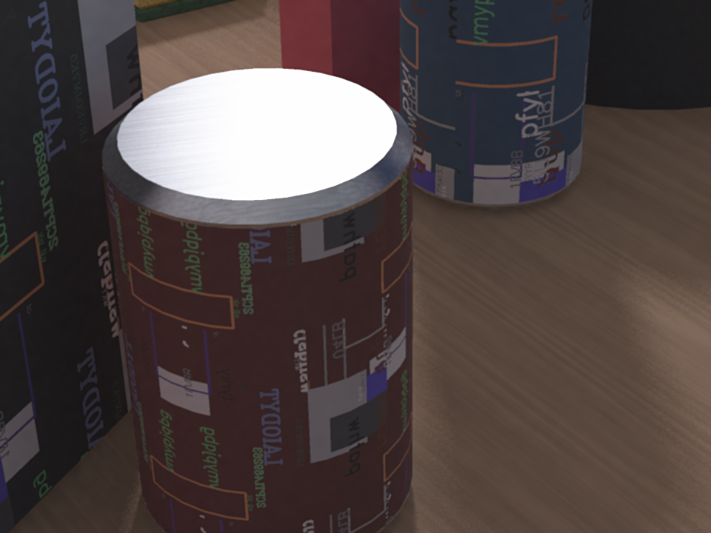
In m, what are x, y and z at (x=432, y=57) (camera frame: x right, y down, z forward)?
(0.026, -0.070, 0.523)

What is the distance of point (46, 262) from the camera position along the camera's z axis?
1.312 feet

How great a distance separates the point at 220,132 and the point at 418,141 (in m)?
0.186

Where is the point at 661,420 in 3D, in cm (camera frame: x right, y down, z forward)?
(8.8, 4.4, 44.9)

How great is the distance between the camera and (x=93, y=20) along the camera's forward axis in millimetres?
394

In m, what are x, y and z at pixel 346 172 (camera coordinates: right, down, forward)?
(-0.002, -0.021, 0.351)

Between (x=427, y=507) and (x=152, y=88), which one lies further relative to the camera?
(x=152, y=88)

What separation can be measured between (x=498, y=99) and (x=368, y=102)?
5.90 inches

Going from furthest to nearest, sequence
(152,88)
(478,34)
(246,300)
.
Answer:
(152,88) → (478,34) → (246,300)

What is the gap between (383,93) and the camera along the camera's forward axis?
0.595 m

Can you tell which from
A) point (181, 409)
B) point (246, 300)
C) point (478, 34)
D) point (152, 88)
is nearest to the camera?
point (246, 300)

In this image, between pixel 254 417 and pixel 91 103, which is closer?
pixel 254 417

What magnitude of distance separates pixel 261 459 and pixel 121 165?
0.258 ft

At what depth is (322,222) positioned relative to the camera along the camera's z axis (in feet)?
1.129

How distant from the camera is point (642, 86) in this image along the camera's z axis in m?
0.607

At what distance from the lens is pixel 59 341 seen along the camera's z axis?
0.414 meters

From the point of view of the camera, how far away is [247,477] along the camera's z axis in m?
0.379

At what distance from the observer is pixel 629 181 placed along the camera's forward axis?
0.566 m

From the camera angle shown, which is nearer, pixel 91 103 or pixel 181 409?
pixel 181 409

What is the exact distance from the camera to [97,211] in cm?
41.6

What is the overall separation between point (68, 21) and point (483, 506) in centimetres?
16.7

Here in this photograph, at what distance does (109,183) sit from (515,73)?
19.8cm

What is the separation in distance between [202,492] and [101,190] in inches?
3.42
